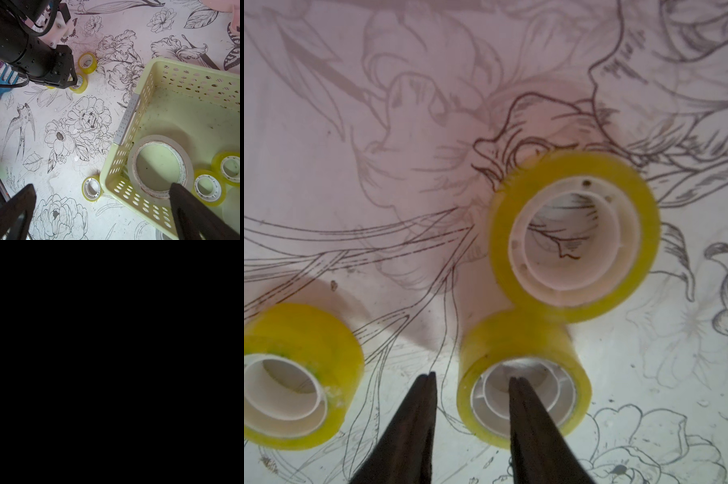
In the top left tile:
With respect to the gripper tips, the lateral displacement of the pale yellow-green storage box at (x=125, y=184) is 3.7 centimeters to the right.
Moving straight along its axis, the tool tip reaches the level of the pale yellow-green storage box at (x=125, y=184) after 10.5 centimeters.
